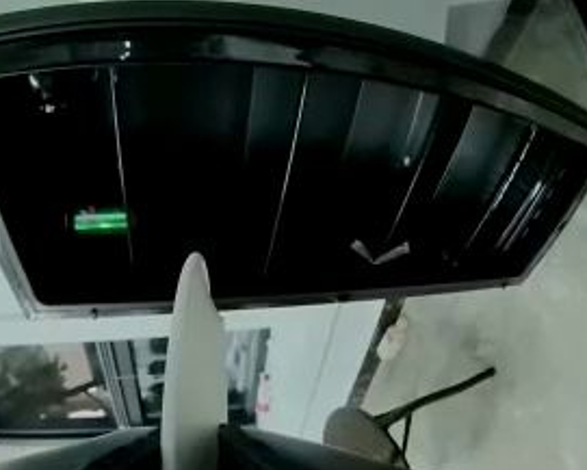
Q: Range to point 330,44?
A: about 24 centimetres
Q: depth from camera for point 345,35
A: about 24 centimetres
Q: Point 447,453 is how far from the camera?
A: about 92 centimetres
